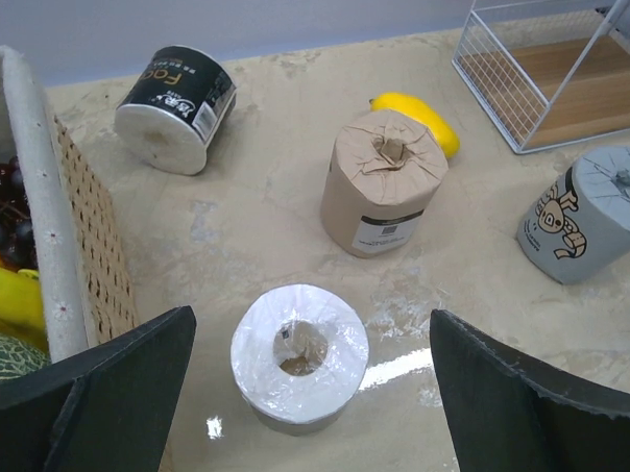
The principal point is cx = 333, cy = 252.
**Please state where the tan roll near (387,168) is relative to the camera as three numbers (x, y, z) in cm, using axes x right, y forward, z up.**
(4.8, 36.0, 7.4)

